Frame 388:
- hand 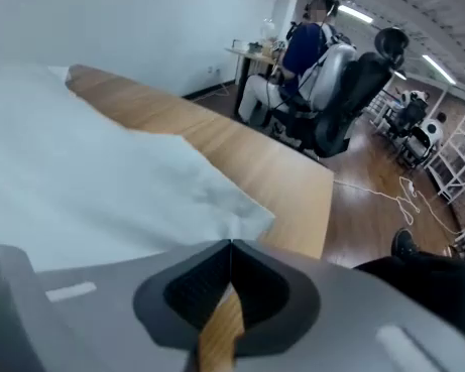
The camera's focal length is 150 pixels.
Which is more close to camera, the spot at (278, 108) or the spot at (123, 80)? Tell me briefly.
Closer: the spot at (123, 80)

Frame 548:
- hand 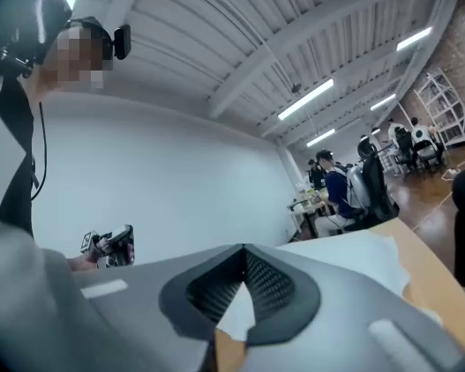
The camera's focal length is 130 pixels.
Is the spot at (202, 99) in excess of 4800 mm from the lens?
no

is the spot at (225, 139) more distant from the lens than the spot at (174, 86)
yes

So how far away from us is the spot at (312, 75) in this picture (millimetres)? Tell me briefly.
1971 mm or so.

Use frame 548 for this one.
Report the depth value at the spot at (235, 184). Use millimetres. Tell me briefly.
2102 mm.

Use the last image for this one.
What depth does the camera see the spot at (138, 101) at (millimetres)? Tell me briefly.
The depth is 1225 mm.

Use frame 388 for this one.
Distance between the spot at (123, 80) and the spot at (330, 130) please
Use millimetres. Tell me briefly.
Close to 1014 mm.

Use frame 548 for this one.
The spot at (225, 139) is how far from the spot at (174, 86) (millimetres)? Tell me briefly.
Looks like 1242 mm.

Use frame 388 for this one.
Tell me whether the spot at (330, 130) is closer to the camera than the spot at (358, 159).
yes

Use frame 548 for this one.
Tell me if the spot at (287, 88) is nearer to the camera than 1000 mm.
no

